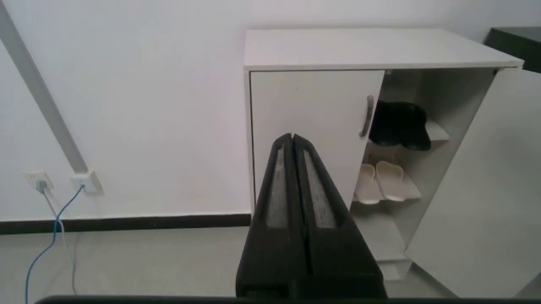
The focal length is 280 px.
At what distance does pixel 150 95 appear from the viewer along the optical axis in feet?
2.37

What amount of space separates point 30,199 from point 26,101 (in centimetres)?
38.7

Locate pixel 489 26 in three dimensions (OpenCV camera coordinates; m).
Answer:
(0.534, -0.312, 0.673)

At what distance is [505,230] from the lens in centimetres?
56.4

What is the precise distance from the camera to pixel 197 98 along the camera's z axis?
0.73m

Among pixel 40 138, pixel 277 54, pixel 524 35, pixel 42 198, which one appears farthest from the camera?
pixel 42 198

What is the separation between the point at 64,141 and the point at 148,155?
0.726 feet

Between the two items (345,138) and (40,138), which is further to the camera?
(40,138)

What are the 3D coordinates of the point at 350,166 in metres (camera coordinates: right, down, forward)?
(0.167, 0.024, 0.574)

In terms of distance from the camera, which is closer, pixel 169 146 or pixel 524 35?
pixel 524 35

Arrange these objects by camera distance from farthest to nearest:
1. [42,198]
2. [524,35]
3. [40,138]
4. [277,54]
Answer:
[42,198] → [40,138] → [524,35] → [277,54]

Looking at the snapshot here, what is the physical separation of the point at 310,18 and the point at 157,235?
861mm

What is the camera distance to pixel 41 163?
2.728 ft

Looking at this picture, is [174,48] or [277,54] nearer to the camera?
[277,54]

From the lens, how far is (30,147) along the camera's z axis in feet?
2.62

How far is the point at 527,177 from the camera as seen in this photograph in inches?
19.91

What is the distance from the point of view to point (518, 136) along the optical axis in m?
0.49

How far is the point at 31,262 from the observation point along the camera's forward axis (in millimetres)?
933

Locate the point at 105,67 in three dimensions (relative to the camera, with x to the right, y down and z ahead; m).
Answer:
(-0.399, -0.212, 0.675)

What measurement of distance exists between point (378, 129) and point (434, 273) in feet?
1.49

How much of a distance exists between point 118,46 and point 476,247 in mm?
941

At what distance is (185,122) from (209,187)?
0.25 metres

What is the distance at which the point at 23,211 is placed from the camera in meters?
0.95
